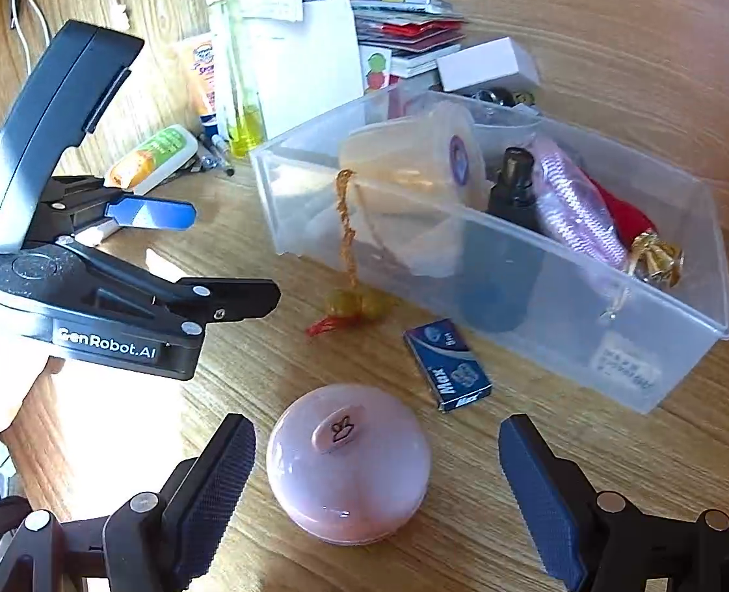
From this vantage point, how far off is the spot at pixel 452,162? Use metres.
Approximately 0.196 metres.
From this vantage point, how far off is the spot at pixel 332,252? Use metres.
Approximately 0.241 metres.
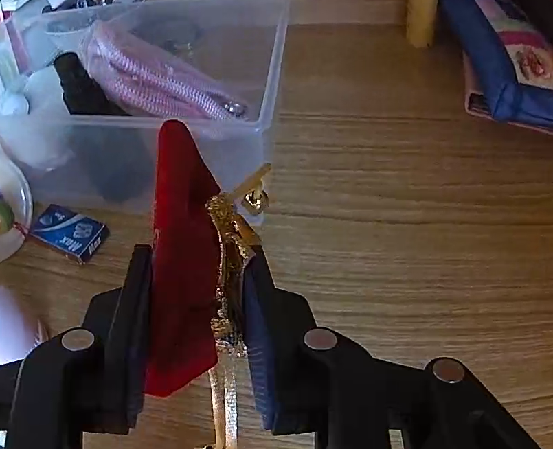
From this vantage point, how far off is the spot at pixel 306,52? Use metres.
Approximately 0.363 metres.
From this vantage point, how far off is the spot at pixel 541,171? Use metres.
Approximately 0.254 metres.
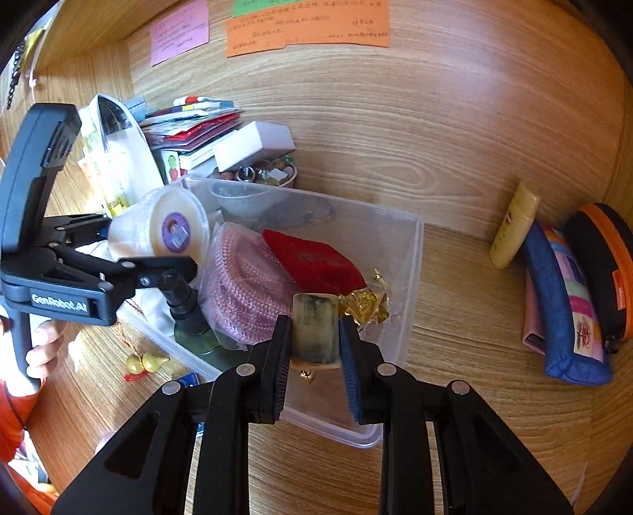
From this vantage point, how far off is the spot at pixel 374,161? Use metres.
Approximately 0.268 metres.
From this vantage point, how far off is the spot at pixel 434,136? Use metres.
Approximately 0.218 metres.
